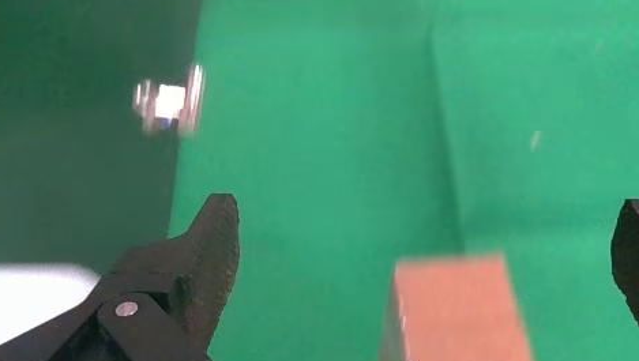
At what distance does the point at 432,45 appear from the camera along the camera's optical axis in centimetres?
68.7

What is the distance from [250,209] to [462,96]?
0.854ft

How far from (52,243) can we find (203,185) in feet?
0.534

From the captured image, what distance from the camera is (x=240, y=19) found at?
74.9cm

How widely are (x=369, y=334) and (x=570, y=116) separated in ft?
1.045

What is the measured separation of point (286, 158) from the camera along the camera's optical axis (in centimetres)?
62.8

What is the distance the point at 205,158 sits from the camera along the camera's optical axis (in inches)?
25.33

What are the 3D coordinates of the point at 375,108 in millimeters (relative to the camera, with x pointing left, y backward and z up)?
(-63, -651, 79)

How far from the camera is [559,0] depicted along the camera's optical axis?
2.291ft

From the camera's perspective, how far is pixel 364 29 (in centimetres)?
71.4

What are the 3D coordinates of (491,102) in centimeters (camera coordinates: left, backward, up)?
(-18.9, -63.5, 8.5)

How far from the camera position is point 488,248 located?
21.34 inches

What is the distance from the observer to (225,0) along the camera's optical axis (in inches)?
30.36

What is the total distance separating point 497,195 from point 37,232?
0.471m

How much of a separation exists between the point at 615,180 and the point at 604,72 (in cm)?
14.4

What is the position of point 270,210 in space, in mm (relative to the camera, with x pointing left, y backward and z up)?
(46, -595, -29)

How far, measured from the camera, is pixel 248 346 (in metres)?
0.514

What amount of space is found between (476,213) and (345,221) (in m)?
0.127
